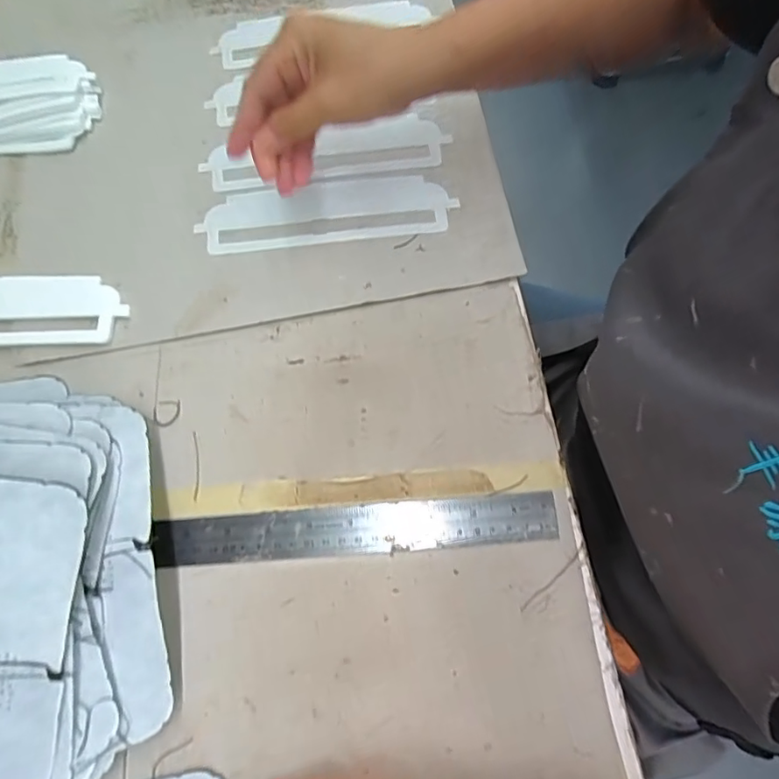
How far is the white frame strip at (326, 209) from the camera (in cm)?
40.0
